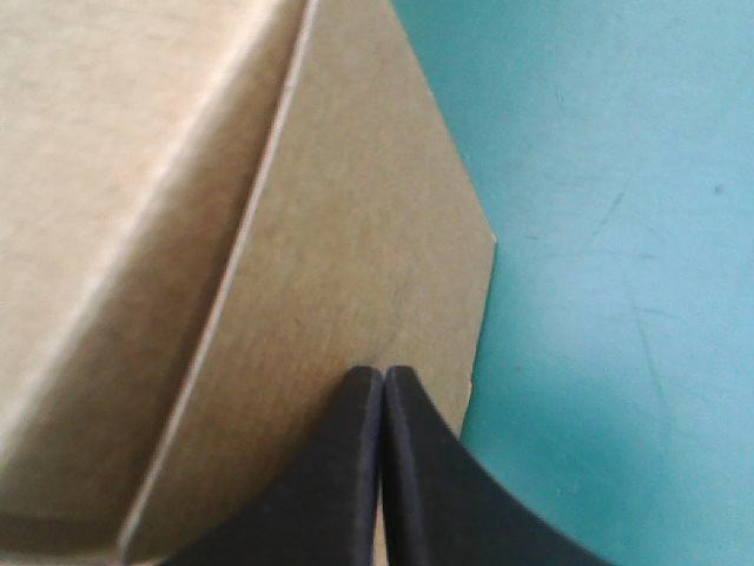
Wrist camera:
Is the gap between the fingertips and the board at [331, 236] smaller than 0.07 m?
yes
